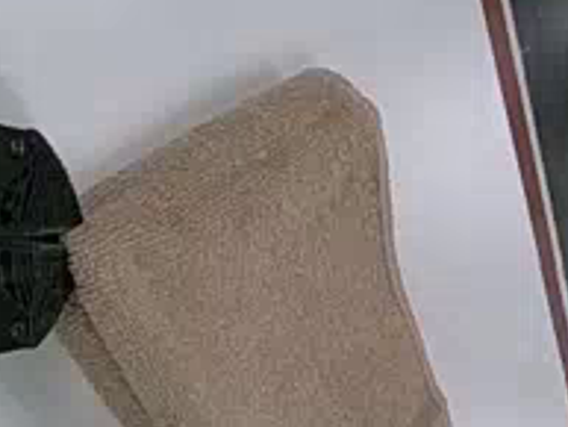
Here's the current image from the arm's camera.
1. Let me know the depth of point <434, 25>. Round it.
0.44 m
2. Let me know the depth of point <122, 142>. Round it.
0.24 m
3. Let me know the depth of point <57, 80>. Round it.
0.22 m
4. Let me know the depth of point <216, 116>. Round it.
0.28 m
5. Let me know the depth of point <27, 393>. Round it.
0.20 m
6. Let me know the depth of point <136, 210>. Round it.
0.22 m
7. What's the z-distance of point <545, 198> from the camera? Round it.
3.09 m
